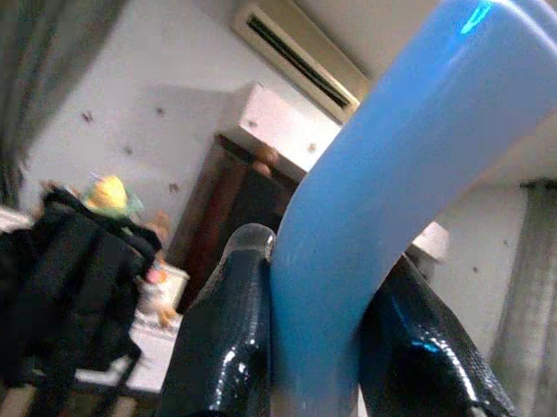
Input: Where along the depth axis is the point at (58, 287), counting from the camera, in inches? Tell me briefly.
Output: From the lens, the point at (58, 287) is about 21.1 in away.
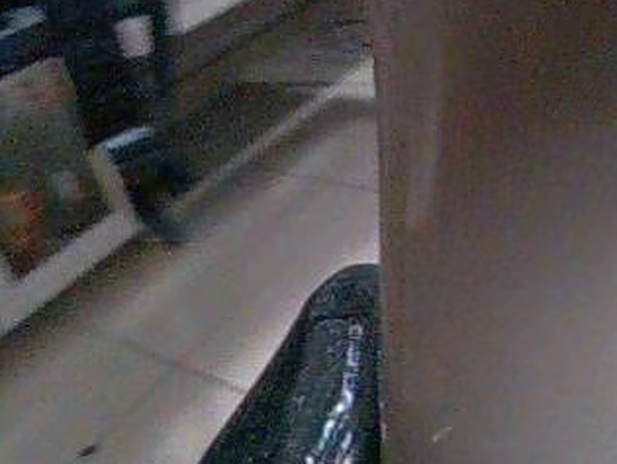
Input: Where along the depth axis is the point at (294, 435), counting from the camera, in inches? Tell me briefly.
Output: From the lens, the point at (294, 435) is about 2.5 in away.
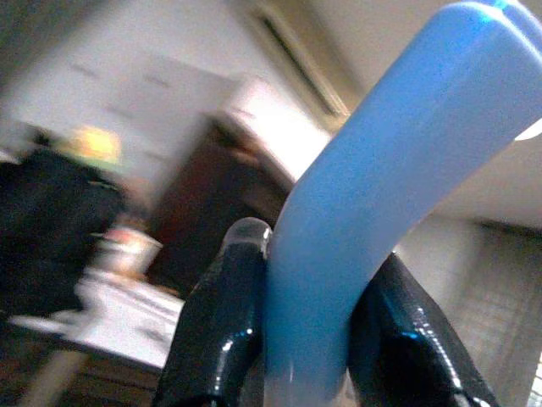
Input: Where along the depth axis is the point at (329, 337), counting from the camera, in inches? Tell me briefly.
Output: From the lens, the point at (329, 337) is about 2.7 in away.
